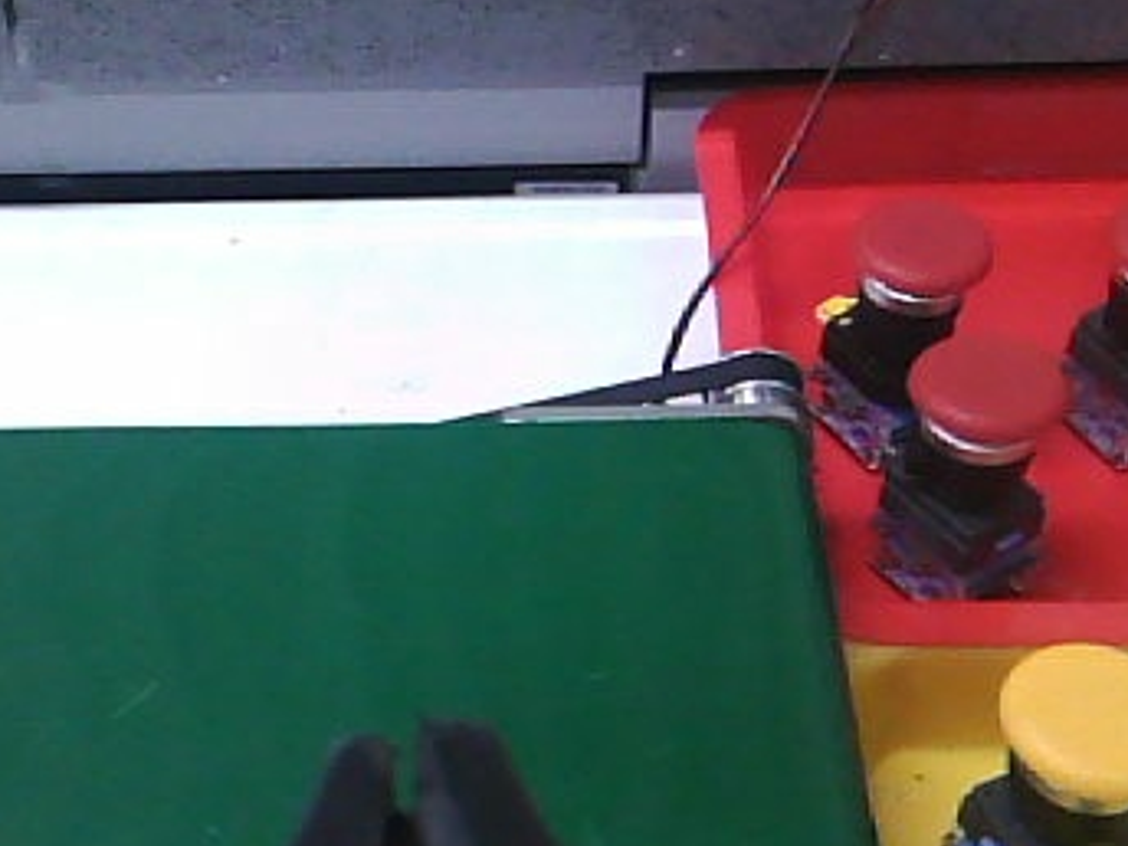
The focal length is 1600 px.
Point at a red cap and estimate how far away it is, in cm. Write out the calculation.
Pixel: (985, 391)
Edges: (922, 358), (1051, 423)
Size in the image = √((1051 − 922)² + (423 − 358)²) = 144 px
Actual size ≈ 3.4 cm
Distance from the camera = focal length × actual size / size in the image = 1600 × 3.4 / 144 = 37.8 cm
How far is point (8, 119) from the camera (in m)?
0.600
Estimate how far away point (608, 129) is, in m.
0.593
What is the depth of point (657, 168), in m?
0.601
